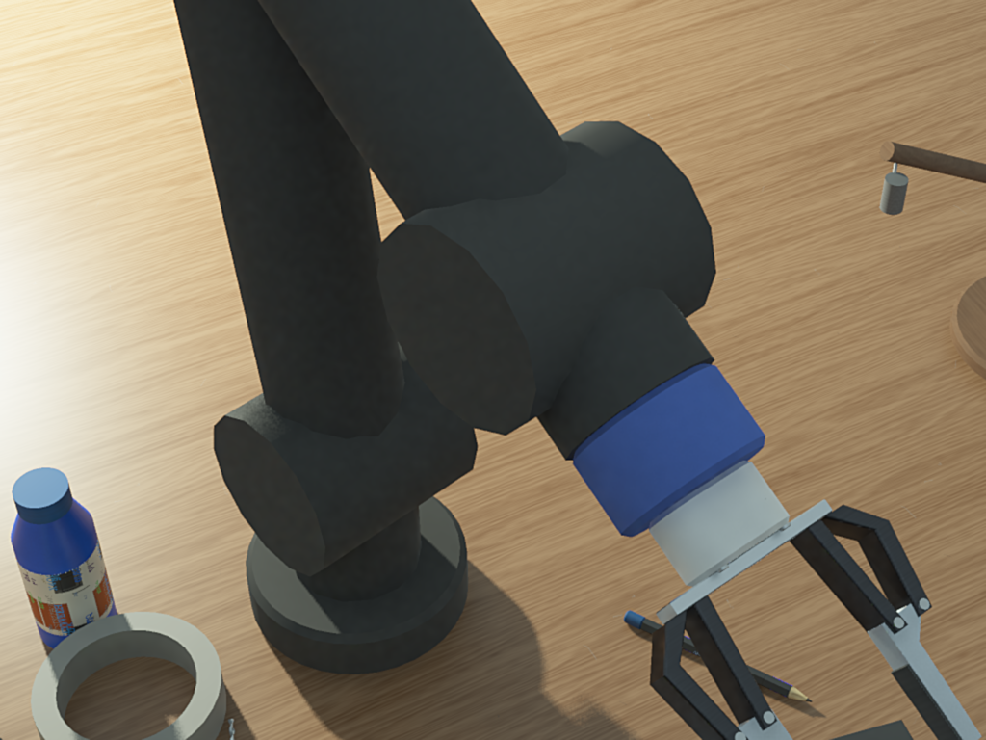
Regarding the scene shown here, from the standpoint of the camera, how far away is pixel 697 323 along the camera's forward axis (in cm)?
116.1

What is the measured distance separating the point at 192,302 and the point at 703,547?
0.611m

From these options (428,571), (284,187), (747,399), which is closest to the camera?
(284,187)

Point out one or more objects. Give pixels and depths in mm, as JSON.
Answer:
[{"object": "bottle", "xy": [58, 556], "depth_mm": 904}]

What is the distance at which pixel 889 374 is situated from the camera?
112.0cm

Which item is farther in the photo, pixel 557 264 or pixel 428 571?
pixel 428 571

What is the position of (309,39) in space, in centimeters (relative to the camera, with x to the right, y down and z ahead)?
(-7.4, -13.3, 67.5)

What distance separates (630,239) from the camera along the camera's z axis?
2.211ft

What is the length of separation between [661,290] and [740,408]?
0.058m

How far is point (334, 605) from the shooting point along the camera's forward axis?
934 millimetres

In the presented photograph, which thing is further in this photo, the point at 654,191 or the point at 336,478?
the point at 336,478

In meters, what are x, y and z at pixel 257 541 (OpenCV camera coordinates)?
(-0.136, 0.100, 0.970)

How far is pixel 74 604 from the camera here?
931mm

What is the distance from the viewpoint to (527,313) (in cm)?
64.5

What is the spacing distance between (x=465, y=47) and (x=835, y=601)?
455 mm

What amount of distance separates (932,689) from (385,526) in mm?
322

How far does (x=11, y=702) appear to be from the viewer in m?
0.931

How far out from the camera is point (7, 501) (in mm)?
1044
